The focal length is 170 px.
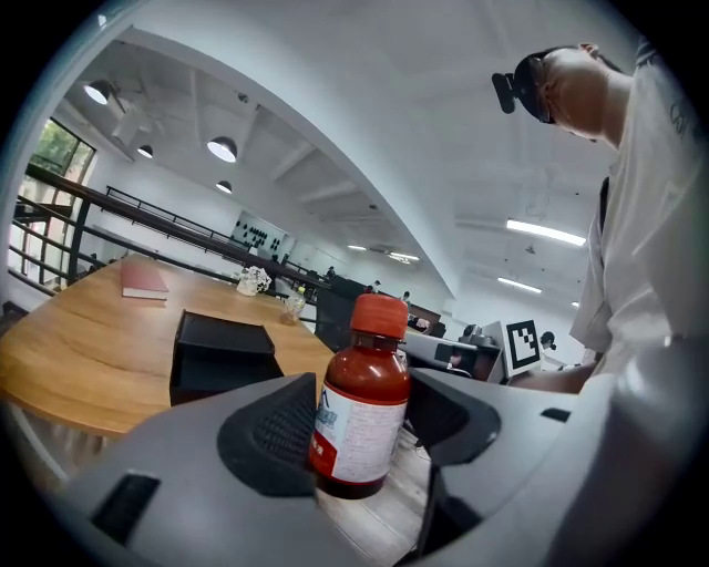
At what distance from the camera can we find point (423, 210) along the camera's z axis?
8.364ft

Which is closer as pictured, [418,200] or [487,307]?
[418,200]

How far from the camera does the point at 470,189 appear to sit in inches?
95.40

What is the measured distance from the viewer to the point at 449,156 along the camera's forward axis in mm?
2017

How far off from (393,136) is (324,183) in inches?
130.72

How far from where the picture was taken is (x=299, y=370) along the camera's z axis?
0.496 m

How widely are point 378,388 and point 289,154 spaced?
5.342 metres

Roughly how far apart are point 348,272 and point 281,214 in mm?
3769

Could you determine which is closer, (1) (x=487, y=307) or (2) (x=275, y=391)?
(2) (x=275, y=391)

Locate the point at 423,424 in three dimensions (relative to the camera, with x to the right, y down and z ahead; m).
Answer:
(0.039, 0.080, 0.076)

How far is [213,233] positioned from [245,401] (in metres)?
7.121

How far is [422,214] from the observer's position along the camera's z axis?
2544 mm

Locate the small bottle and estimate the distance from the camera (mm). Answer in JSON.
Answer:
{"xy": [359, 410], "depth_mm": 75}

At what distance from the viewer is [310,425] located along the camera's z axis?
0.083m

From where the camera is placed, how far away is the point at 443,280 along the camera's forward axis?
12.807ft

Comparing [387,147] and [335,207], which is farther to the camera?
[335,207]

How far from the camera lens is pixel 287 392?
71 mm

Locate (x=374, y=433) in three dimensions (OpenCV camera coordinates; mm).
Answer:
(10, 81, 74)
